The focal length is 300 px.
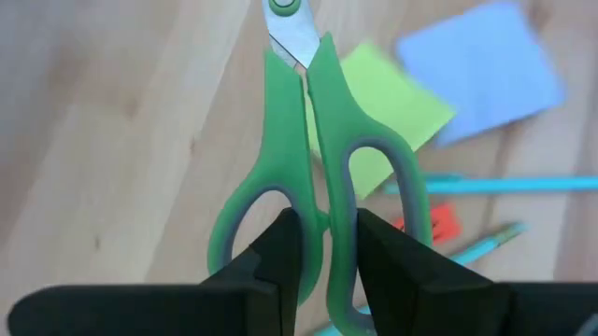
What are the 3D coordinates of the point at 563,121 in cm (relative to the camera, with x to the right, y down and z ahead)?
(17.0, -3.2, 19.4)

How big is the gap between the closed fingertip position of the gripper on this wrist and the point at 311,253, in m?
0.02

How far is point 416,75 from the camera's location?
0.20m

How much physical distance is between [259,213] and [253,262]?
4.82 inches

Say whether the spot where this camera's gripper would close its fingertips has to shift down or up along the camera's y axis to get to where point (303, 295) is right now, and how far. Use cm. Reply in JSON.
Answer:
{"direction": "down", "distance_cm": 2.0}

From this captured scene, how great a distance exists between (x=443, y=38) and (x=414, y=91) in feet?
0.15

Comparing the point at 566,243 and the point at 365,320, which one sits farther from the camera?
the point at 566,243

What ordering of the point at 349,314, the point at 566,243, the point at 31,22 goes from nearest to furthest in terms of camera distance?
the point at 349,314 < the point at 566,243 < the point at 31,22

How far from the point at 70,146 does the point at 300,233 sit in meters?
0.19

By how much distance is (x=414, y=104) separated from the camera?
185 mm

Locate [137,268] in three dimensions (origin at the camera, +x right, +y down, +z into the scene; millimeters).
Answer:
(-101, 60, 185)

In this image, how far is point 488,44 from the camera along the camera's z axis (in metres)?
0.19

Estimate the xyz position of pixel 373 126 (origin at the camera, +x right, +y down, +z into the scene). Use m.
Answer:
(0.023, -0.014, 0.098)

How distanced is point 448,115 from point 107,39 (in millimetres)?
234

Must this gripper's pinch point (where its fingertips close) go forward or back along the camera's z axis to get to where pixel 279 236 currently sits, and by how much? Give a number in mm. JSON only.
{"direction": "back", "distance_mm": 27}

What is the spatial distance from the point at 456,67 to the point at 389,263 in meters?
0.17

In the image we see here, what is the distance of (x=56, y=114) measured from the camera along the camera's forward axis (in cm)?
20.3

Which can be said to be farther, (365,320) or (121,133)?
(121,133)

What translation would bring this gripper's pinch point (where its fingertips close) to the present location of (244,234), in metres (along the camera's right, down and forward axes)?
(-0.045, 0.020, 0.077)

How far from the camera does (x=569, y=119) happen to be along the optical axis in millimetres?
194

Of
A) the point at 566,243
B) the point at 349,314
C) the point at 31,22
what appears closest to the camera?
the point at 349,314

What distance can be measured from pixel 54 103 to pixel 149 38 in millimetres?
77

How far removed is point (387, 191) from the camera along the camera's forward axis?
0.19 meters

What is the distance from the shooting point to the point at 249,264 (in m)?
0.07

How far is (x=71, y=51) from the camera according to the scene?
211 mm

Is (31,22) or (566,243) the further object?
(31,22)

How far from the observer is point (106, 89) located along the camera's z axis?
206 mm
